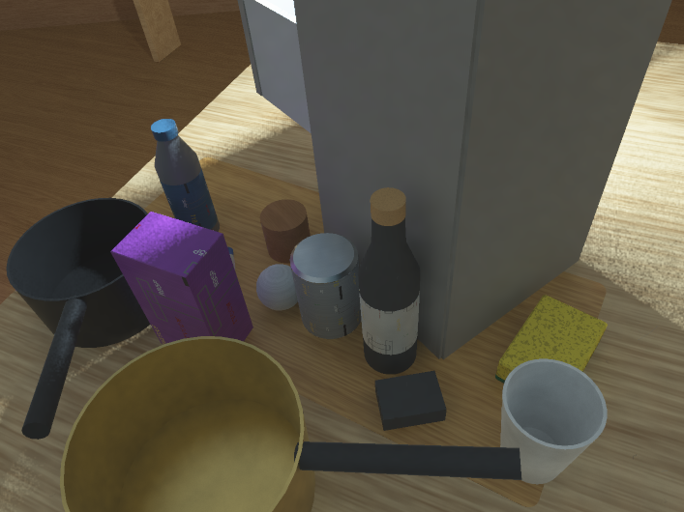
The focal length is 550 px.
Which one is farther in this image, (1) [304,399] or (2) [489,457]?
(1) [304,399]

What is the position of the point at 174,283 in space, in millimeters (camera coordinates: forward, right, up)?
(530, -162, -27)

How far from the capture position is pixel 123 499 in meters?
0.531

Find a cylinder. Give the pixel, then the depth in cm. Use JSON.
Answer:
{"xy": [283, 227], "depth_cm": 69.6}

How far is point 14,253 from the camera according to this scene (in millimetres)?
653

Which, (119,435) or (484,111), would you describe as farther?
(119,435)

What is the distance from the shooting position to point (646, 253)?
703 mm

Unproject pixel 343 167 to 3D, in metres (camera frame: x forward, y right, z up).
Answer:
(0.581, 0.002, 0.094)

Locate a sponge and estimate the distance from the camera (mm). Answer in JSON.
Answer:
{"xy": [553, 337], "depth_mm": 588}

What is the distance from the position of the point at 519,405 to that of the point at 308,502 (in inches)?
8.54

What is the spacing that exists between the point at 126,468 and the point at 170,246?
0.226 metres

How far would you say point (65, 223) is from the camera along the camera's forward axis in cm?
71.1

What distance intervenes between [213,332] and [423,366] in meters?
0.233

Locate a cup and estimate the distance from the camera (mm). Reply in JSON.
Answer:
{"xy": [550, 416], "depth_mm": 530}

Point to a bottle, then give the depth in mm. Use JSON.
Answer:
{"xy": [389, 287], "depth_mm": 504}

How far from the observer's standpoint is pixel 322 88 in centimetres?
53.6

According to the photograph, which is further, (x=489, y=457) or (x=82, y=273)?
(x=82, y=273)

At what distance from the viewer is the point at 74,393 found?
621 millimetres

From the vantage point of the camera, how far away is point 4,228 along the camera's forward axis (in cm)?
179.8

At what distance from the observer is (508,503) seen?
508 mm

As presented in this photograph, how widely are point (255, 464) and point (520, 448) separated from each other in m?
0.254
